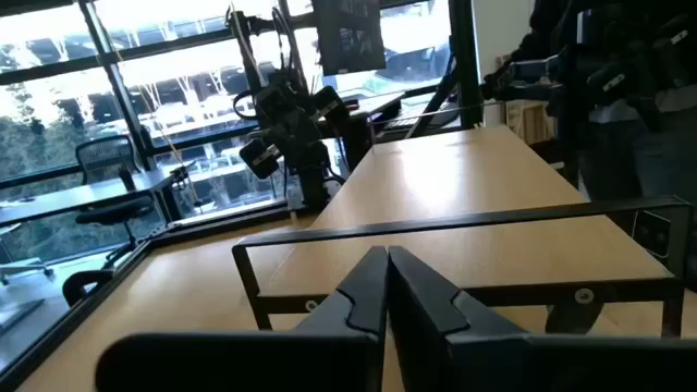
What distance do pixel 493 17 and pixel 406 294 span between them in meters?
3.782

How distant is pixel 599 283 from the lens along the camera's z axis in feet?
0.449

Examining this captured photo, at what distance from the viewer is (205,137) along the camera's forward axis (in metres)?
3.307

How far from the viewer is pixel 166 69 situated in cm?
310.9

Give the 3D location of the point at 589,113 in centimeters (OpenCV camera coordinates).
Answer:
(52.0, -18.8, 76.3)

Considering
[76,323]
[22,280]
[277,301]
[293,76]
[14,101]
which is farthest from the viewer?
[22,280]

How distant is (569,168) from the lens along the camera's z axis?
0.804 metres

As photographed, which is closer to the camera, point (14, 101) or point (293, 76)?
point (293, 76)

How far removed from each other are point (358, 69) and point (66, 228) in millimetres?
3296

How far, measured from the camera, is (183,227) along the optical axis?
80.8 cm

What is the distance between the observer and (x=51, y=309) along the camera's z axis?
7.743 ft

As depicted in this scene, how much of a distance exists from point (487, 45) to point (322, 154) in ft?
10.536

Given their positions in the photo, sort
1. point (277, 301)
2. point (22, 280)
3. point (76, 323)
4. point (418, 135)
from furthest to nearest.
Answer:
point (22, 280)
point (418, 135)
point (76, 323)
point (277, 301)

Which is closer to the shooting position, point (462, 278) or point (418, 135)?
point (462, 278)

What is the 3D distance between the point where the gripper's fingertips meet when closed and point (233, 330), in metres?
0.372

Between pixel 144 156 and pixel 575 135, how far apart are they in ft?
10.993

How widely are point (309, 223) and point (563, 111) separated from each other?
0.610m

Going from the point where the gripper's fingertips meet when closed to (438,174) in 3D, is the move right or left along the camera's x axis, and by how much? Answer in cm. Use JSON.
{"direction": "right", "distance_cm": 7.4}

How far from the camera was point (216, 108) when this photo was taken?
3.277 m

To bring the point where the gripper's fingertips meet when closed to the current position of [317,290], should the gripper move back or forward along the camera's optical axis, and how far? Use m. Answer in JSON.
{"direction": "forward", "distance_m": 0.082}

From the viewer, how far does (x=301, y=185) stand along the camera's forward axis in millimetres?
747

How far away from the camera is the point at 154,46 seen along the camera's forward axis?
305.0 cm

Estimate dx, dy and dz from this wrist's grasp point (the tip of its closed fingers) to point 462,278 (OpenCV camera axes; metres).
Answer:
(0.039, 0.016, 0.046)

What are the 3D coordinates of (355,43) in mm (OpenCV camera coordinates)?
(13, -556, 1248)

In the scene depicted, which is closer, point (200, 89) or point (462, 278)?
point (462, 278)

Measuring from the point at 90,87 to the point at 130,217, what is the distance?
1220 millimetres

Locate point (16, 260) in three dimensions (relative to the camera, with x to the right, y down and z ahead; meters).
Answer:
(-3.020, 0.551, 3.149)
